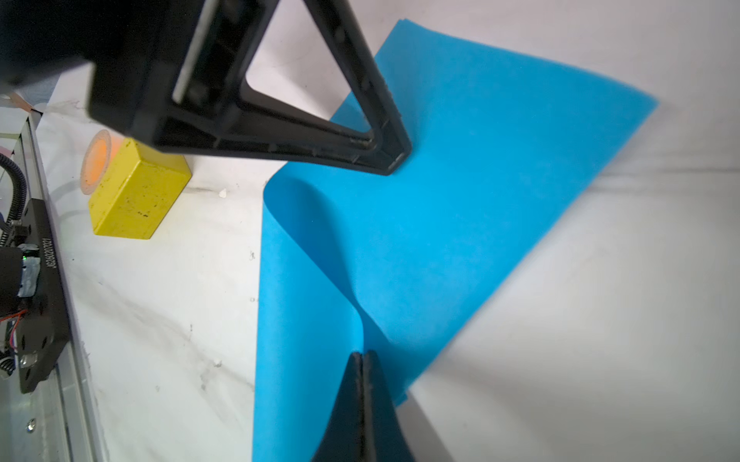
Question: Depth-wise, which is further back, the spot at pixel column 220, row 64 or the spot at pixel column 375, row 186?
(A) the spot at pixel column 375, row 186
(B) the spot at pixel column 220, row 64
Answer: A

Question: Depth-wise, which is further back, the sheet at column 312, row 299 or the spot at pixel column 61, row 193?
(A) the sheet at column 312, row 299
(B) the spot at pixel column 61, row 193
Answer: B

Question: Depth-wise, which is further back, the spot at pixel column 542, row 28 or the spot at pixel column 233, row 442?
(A) the spot at pixel column 233, row 442
(B) the spot at pixel column 542, row 28
Answer: A

Question: Depth-wise, which is further back, the spot at pixel column 632, row 183 or the spot at pixel column 216, row 369?
(A) the spot at pixel column 632, row 183
(B) the spot at pixel column 216, row 369
Answer: B

Question: what is distance between the spot at pixel column 542, row 28 and the sheet at column 312, row 299
(A) 0.19 m
(B) 0.12 m
Answer: B

Question: What is the true 3D distance from the spot at pixel column 632, row 183 to the spot at pixel column 375, row 186?
(A) 0.04 m
(B) 0.08 m
(C) 0.05 m
Answer: B

